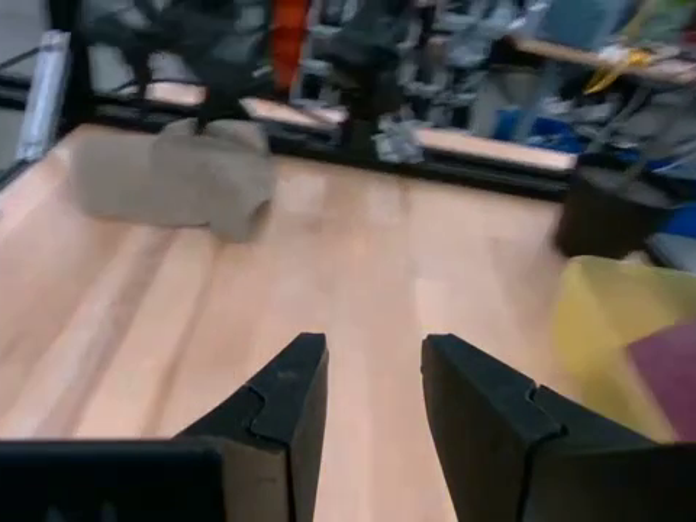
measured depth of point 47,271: 15 inches
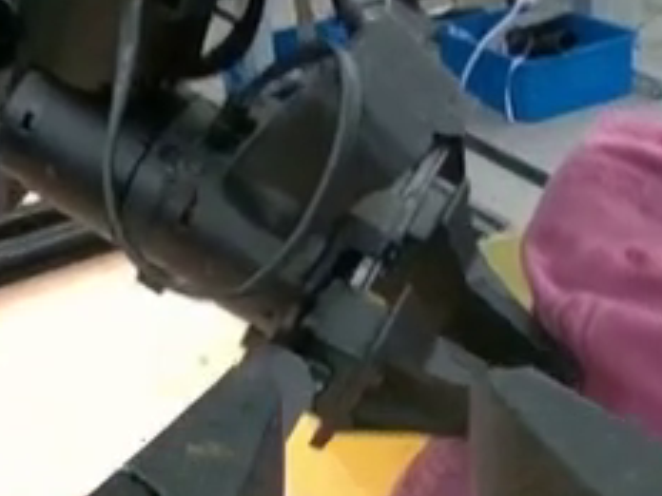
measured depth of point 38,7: 10 inches
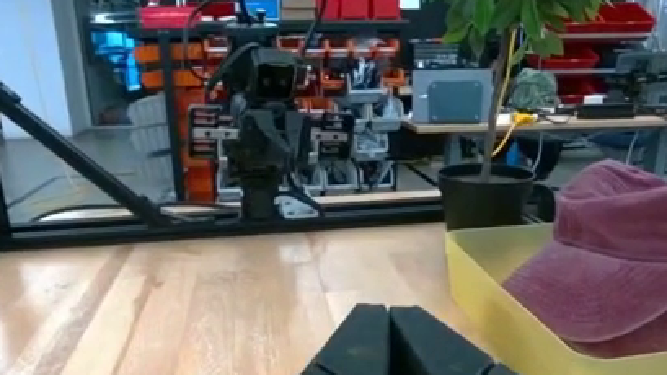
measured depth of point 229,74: 24 inches
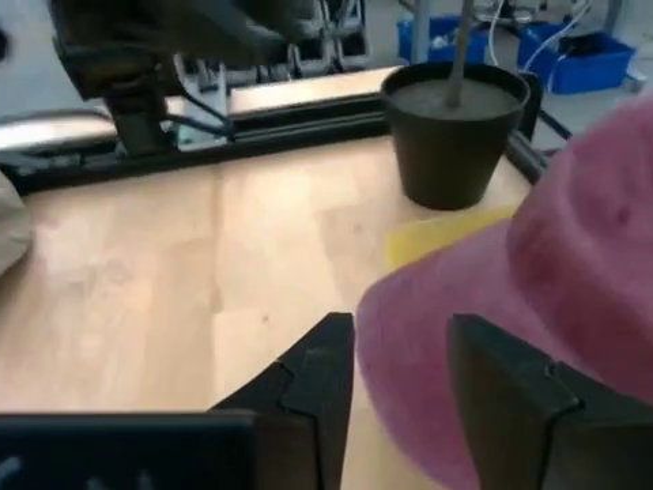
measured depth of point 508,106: 13 inches
